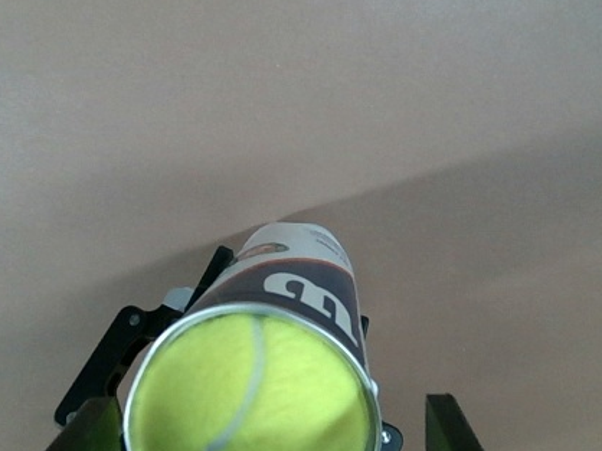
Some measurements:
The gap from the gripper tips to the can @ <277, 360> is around 2.4 centimetres.
